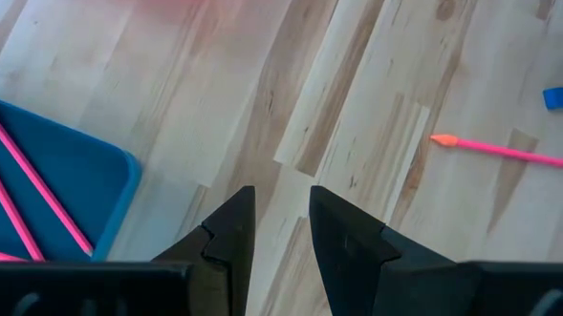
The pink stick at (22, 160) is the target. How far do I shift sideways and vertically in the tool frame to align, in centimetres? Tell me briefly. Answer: Move 22.0 centimetres to the left and 4.8 centimetres down.
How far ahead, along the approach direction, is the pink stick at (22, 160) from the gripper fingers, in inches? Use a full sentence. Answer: The axial distance from the jaws to the pink stick at (22, 160) is 6.0 inches.
